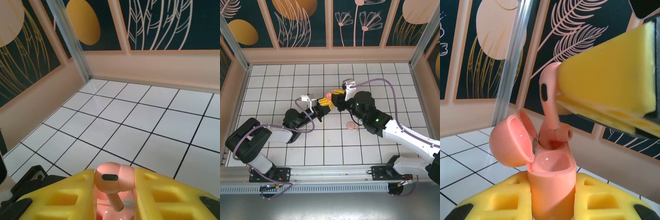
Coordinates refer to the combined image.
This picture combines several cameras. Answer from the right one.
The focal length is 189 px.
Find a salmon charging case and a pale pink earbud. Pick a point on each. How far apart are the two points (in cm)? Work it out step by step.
Salmon charging case: at (551, 190), depth ≈ 7.2 cm
Pale pink earbud: at (549, 97), depth ≈ 8.7 cm
Offset across the image ≈ 3.7 cm
Depth offset = 8.7 - 7.2 = 1.5 cm
Straight-line distance = √(offset across the image² + depth offset²) = √(3.7² + 1.5²) = 4.0 cm
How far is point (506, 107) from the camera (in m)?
0.85
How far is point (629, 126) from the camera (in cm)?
11.2
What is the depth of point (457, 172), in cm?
45.0
